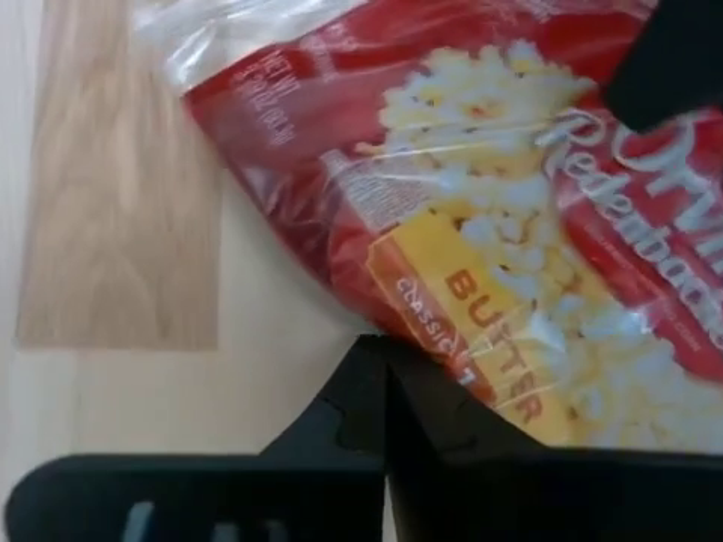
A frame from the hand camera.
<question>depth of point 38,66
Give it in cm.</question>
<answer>10.8 cm.</answer>
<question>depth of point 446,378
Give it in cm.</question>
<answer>8.3 cm.</answer>
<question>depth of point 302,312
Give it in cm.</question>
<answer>11.2 cm.</answer>
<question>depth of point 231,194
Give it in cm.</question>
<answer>11.4 cm.</answer>
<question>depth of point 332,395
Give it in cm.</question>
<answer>7.4 cm.</answer>
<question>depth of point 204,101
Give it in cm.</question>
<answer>11.1 cm.</answer>
